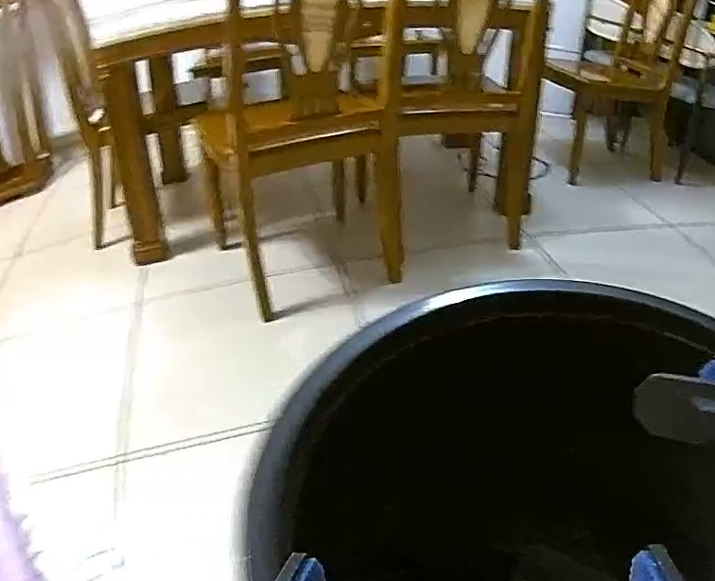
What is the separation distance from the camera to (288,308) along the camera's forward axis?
5.196 feet

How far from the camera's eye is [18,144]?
271.8 cm

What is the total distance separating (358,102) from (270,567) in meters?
1.402

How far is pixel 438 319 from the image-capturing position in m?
0.272

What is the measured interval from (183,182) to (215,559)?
5.973ft

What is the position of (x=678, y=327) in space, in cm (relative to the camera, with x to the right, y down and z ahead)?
(16.7, 1.4, 27.4)

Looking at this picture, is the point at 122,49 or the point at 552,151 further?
the point at 552,151

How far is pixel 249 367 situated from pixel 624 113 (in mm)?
2278

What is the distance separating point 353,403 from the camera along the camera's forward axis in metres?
0.247

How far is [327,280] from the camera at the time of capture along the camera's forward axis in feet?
5.533

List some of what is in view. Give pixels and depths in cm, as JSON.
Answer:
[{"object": "black bin", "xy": [340, 428], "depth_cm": 24.3}]

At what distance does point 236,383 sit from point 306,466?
1165 millimetres

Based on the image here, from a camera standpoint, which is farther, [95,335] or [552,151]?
[552,151]

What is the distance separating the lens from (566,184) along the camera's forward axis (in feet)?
7.431

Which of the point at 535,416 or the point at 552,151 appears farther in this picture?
the point at 552,151

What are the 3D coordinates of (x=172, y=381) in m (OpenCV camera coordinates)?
(-0.454, 0.201, 1.364)

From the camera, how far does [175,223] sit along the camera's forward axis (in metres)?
2.094

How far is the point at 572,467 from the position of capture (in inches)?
12.63
